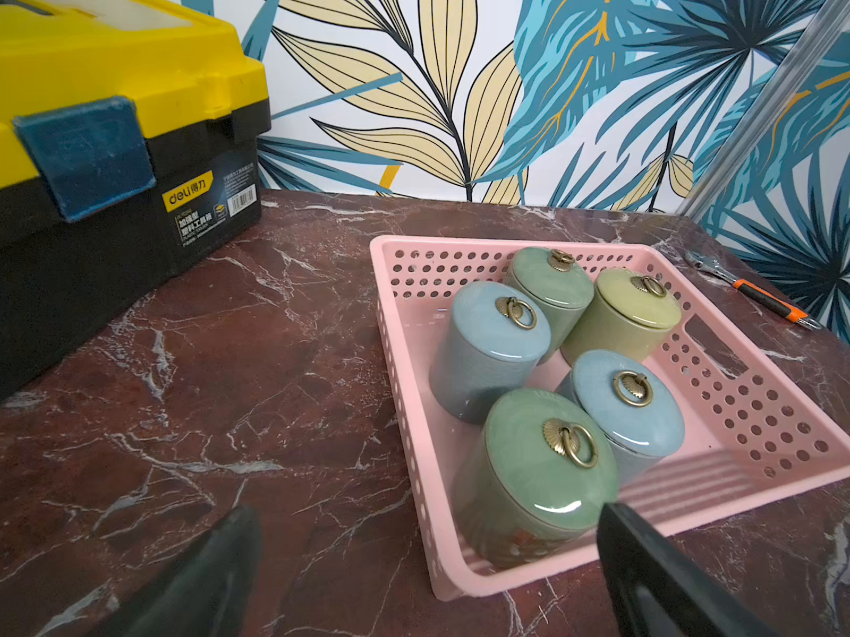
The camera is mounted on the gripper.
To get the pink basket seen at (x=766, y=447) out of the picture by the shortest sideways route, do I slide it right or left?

right

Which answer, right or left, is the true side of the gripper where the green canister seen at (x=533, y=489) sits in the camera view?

right

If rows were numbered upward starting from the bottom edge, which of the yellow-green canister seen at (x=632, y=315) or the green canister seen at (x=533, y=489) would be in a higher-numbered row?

the yellow-green canister

